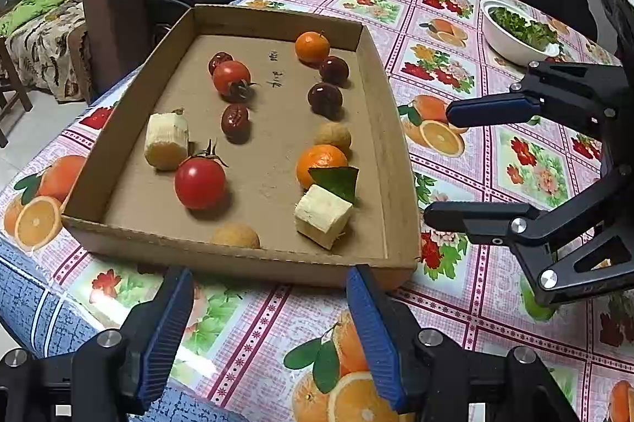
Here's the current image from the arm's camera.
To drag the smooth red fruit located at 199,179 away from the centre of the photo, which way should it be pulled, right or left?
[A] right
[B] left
[B] left
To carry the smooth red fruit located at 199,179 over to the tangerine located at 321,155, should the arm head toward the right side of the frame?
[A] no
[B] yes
[B] yes
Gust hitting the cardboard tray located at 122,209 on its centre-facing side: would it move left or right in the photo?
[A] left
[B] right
[A] left
